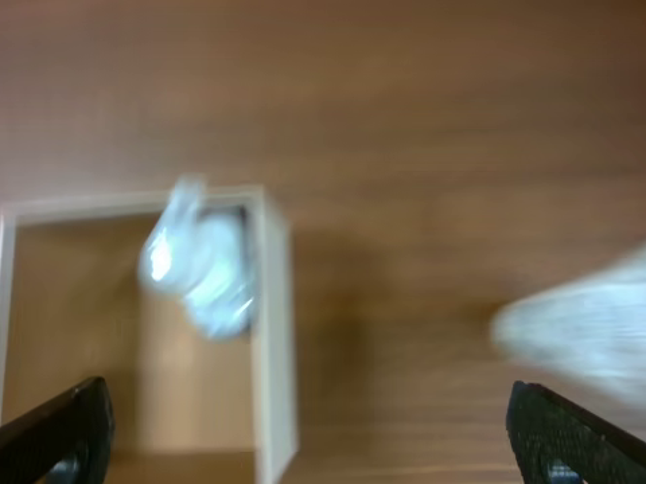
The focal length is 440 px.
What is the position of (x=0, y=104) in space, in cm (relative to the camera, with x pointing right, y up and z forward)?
(-33.4, 14.3, 44.6)

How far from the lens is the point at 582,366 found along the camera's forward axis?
0.34 metres

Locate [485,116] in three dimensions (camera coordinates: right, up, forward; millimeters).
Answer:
(145, 113, 390)

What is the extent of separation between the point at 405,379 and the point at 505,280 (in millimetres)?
116

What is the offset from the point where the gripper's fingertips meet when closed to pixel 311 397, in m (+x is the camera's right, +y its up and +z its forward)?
(-0.009, -0.094, 0.265)

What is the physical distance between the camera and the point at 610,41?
392mm

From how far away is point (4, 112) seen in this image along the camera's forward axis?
444 millimetres

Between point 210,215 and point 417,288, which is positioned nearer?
point 210,215

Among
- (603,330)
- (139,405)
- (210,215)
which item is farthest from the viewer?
(139,405)

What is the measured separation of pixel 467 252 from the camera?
370 mm

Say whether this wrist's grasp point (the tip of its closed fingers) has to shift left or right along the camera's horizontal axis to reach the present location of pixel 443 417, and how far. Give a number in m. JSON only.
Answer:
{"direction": "right", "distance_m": 0.096}

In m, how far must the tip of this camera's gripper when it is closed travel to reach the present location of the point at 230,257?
0.19

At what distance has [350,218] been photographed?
0.39 m

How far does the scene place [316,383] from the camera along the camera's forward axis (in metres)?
0.36

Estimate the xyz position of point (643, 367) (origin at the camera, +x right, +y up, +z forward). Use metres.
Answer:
(0.251, -0.098, 0.339)

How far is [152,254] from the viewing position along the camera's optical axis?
0.23m

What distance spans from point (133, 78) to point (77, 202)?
13.6 centimetres

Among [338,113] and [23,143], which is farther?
[23,143]

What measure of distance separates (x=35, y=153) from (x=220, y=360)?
0.28 metres

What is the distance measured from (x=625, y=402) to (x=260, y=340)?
11.30 inches

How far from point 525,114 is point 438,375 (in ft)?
0.79

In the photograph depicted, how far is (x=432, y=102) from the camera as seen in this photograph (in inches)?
15.67

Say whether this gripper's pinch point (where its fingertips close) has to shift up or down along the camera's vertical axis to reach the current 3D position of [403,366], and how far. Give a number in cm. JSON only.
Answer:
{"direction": "down", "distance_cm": 6.7}

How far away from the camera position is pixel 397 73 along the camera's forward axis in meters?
0.41

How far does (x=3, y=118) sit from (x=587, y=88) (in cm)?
56.7

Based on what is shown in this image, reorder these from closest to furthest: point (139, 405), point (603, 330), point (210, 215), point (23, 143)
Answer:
point (210, 215)
point (603, 330)
point (139, 405)
point (23, 143)

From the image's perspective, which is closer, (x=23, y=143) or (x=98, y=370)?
(x=98, y=370)
